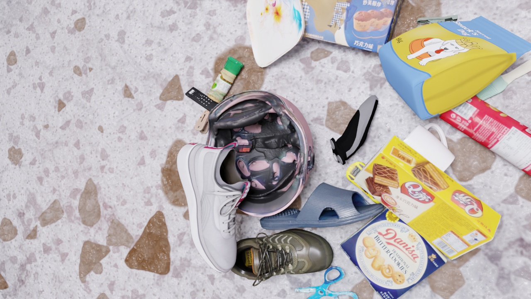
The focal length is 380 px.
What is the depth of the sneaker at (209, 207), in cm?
73.6
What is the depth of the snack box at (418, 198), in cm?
69.7
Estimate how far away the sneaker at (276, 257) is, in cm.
79.1
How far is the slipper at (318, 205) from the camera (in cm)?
78.5
